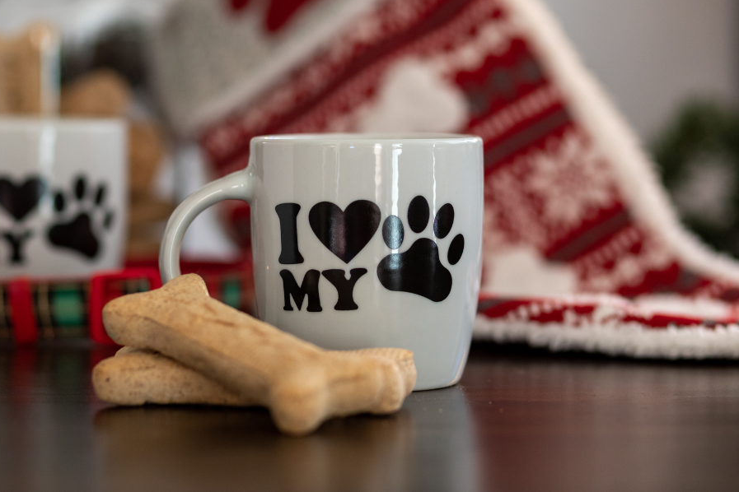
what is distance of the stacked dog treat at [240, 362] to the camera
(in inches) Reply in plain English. The camera is 17.3 inches from the stacked dog treat at [240, 362].
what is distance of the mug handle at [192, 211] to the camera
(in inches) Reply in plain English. The camera is 20.0 inches from the mug handle at [192, 211].
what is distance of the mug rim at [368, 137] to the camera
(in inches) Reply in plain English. The camera is 20.5 inches from the mug rim at [368, 137].
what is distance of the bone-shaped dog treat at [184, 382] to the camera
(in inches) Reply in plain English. The camera is 18.4 inches from the bone-shaped dog treat at [184, 382].
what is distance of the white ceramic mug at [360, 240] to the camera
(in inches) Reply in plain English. The camera is 18.8 inches from the white ceramic mug at [360, 240].
